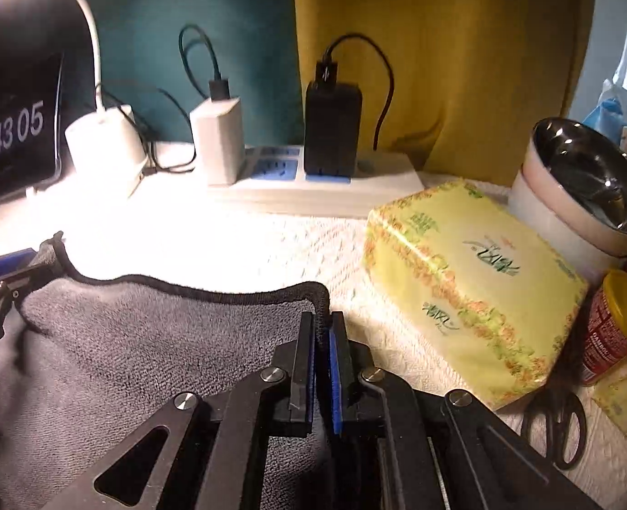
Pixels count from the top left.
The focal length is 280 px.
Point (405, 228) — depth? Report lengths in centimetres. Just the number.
13.5
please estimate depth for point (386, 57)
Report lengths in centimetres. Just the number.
17.0
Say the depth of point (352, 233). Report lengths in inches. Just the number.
7.9
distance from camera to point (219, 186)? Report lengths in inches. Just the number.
7.9
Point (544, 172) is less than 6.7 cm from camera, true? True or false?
false
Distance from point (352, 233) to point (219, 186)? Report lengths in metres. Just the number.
0.105
